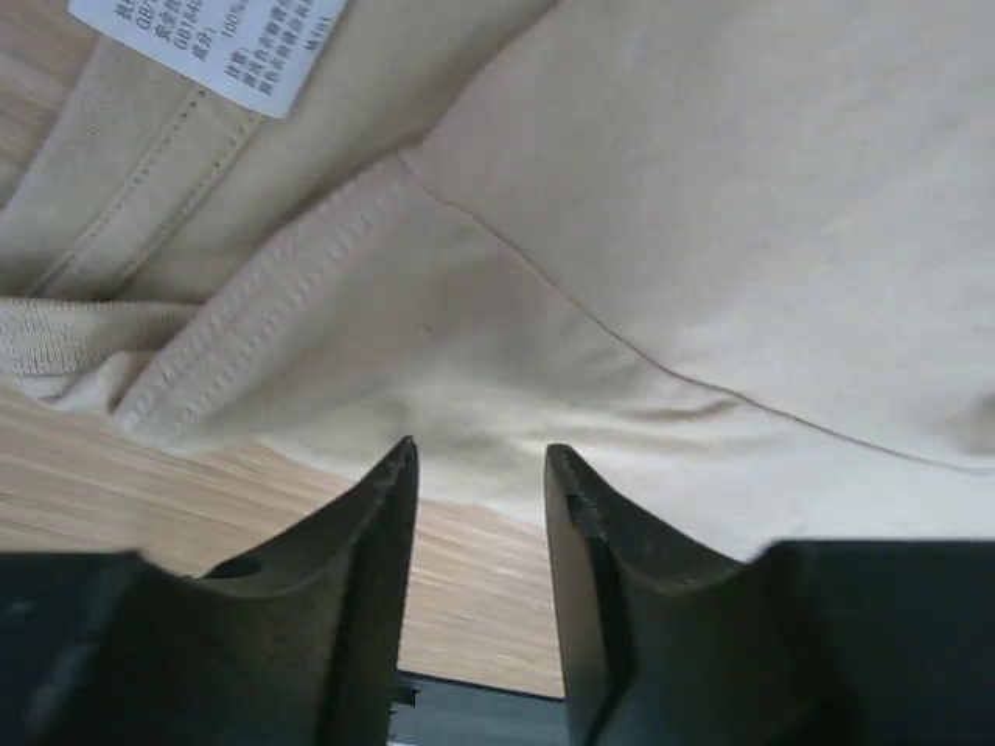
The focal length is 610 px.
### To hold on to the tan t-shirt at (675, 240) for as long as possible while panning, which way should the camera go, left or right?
Right.

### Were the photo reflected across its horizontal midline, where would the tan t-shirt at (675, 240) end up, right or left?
Right.

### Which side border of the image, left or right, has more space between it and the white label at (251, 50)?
Right.

